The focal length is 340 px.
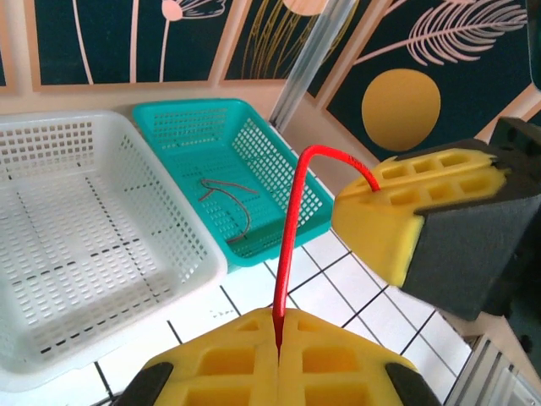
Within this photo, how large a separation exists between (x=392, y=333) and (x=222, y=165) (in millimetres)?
473

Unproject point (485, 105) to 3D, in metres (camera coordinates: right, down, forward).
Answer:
(0.403, -0.185, 0.616)

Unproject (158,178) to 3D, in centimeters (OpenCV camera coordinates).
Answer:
(-16.6, -4.0, 50.2)

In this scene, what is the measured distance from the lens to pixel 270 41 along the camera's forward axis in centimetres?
72.9

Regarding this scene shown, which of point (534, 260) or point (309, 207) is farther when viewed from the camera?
point (309, 207)

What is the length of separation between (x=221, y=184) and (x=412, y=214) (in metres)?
0.584

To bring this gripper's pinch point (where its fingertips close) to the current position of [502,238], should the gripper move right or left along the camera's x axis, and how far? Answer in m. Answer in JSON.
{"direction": "right", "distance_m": 0.078}

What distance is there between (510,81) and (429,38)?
0.554 ft

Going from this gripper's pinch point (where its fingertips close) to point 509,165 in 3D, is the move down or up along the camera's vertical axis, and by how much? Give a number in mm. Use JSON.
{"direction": "up", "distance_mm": 49}

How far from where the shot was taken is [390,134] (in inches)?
29.90

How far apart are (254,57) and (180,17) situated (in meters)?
0.211

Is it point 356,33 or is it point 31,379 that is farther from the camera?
point 356,33

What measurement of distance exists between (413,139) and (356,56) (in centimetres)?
23.5

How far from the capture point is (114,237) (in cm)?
51.3

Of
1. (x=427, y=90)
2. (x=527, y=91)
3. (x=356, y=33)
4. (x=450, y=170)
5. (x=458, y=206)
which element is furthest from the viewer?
(x=356, y=33)

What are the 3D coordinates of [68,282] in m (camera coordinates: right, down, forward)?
(-0.268, 0.104, 0.444)

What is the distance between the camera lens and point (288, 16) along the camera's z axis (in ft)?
2.312

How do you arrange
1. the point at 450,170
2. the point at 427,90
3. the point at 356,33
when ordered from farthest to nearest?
1. the point at 356,33
2. the point at 427,90
3. the point at 450,170

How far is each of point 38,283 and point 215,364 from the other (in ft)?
1.515

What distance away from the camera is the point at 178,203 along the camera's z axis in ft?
1.581

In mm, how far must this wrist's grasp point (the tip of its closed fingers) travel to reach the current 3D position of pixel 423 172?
91

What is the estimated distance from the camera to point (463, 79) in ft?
2.066

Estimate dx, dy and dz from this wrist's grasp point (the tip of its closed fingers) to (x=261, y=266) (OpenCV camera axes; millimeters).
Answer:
(-14, 75, 503)

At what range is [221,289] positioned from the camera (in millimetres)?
535

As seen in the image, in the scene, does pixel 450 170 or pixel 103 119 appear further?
pixel 103 119

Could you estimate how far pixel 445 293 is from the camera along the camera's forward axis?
127 mm

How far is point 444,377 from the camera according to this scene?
0.605 meters
